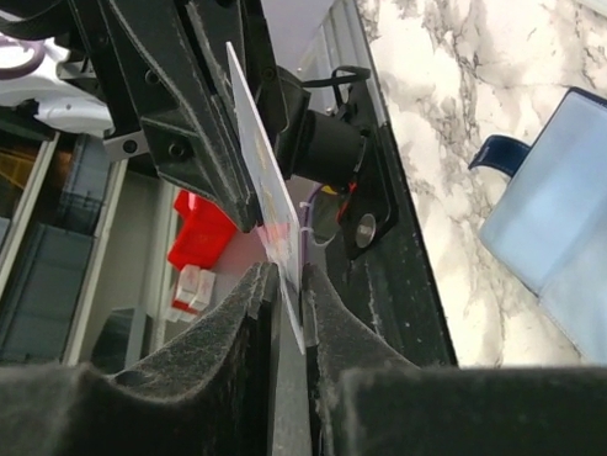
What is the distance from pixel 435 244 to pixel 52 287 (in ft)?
6.868

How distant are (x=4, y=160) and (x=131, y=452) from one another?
105.46 inches

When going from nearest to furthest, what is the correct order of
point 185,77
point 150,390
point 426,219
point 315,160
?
point 150,390, point 185,77, point 426,219, point 315,160

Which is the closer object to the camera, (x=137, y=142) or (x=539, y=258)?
(x=137, y=142)

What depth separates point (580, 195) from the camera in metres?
0.261

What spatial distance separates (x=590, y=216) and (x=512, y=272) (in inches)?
2.21

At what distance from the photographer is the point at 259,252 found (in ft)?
2.315

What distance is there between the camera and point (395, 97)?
0.483 metres

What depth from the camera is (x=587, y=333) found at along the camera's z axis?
242 millimetres

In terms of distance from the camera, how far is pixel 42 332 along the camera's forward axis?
2050 millimetres

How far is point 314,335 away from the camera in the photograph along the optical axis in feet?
0.302

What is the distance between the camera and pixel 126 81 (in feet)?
0.673

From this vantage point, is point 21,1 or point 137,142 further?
point 21,1

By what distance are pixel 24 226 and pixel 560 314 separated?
2.318 metres

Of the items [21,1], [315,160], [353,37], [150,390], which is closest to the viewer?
[150,390]

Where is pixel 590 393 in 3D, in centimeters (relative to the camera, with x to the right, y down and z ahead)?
(1.7, 1.0, 3.2)

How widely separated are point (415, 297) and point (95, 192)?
2.331m

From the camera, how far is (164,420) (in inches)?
1.77

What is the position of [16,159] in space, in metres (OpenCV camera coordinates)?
(-1.287, -0.309, 2.384)

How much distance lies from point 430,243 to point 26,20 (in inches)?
11.17

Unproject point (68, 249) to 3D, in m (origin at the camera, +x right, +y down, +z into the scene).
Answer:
(-0.988, 0.088, 2.254)

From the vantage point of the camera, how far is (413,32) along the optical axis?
1.585 ft

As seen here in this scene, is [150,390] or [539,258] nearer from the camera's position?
[150,390]
